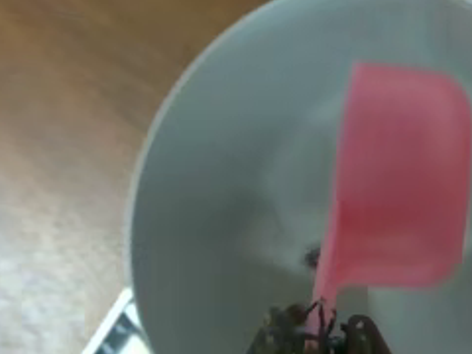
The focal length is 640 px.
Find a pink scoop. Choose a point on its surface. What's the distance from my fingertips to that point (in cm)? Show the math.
Where the fingertips would meet: at (329, 347), depth ≈ 9.5 cm
Pink scoop: at (404, 152), depth ≈ 11.8 cm
Ahead = object depth - fingertip depth = 11.8 - 9.5 = 2.3 cm
Right of the fingertips ≈ 1.4 cm
Down from the fingertips ≈ -2.8 cm
Straight-line distance = sqrt(ahead^2 + right^2 + down^2) = sqrt(2.3^2 + 1.4^2 + (-2.8)^2) = 3.9 cm
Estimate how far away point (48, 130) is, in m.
0.34
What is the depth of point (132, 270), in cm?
17.3
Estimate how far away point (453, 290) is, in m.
0.18
